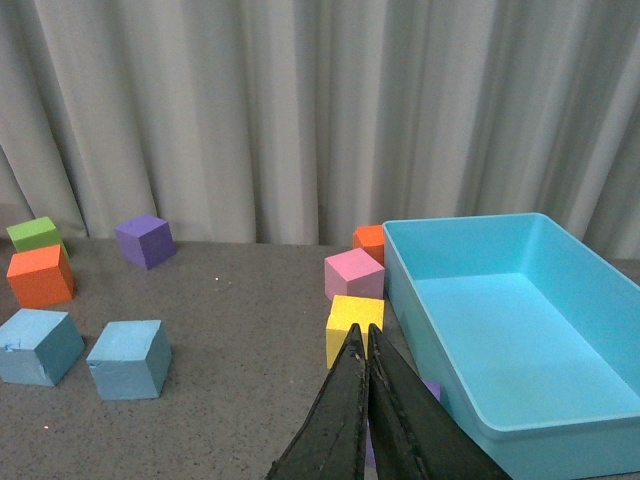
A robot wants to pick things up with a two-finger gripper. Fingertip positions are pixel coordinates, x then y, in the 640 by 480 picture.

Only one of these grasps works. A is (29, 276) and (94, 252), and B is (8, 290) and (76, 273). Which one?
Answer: B

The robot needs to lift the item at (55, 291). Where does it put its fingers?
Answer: [[7, 294], [77, 268]]

